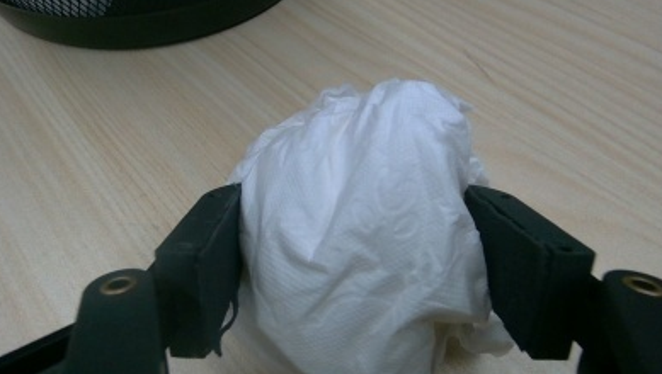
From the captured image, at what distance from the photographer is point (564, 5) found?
19.7 centimetres

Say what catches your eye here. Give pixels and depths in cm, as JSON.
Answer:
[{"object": "crumpled white tissue", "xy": [361, 237], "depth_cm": 6.9}]

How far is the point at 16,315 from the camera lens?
11.1cm

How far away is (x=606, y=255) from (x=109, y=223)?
0.172m

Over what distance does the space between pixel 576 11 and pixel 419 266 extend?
19.9 centimetres

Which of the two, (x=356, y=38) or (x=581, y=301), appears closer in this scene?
(x=581, y=301)

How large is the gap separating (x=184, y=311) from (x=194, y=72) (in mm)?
131

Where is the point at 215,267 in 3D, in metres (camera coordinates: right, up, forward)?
(-0.022, -0.015, 0.068)

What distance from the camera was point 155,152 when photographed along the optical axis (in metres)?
0.143

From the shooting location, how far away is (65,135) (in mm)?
145

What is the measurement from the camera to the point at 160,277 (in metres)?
0.062

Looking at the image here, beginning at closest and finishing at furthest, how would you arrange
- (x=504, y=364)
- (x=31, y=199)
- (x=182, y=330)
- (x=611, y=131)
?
(x=182, y=330) → (x=504, y=364) → (x=31, y=199) → (x=611, y=131)

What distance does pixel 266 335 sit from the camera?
74 millimetres

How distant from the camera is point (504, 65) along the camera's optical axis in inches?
6.80

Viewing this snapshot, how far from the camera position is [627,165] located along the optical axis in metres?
0.146

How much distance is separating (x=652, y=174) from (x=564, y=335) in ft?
0.387

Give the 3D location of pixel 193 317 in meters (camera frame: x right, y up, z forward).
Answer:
(-0.024, -0.022, 0.063)

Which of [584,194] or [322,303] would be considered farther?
[584,194]
